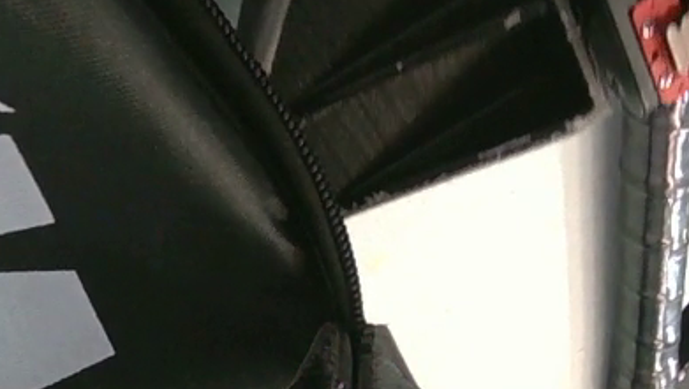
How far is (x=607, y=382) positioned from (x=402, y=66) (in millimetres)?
251

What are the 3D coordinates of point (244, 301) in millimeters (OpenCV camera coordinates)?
(-21, 23, 162)

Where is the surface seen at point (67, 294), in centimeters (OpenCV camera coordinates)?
(-5.5, 2.0, 15.2)

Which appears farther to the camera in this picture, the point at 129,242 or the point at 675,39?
the point at 129,242

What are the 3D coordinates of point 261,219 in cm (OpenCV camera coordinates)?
(-1.7, 0.5, 15.3)

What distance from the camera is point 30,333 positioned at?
150mm

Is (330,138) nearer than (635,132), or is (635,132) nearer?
(330,138)

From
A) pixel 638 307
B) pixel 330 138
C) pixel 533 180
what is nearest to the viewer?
pixel 330 138

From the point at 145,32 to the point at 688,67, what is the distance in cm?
9.4

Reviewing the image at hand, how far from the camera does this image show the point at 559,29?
0.415 feet

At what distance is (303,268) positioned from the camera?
156 mm

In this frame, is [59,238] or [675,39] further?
[59,238]

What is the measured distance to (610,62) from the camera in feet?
0.409

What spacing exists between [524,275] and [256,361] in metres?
0.127

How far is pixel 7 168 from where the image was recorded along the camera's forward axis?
14.0cm

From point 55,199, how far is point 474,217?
0.133 meters

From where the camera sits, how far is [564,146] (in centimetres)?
25.9

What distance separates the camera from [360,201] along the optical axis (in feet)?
0.469

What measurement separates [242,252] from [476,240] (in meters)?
0.106

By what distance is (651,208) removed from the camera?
0.893 ft

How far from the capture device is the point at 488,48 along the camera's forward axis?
0.132 meters

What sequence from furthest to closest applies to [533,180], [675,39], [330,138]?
[533,180] → [330,138] → [675,39]

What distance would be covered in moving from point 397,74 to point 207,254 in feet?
0.181
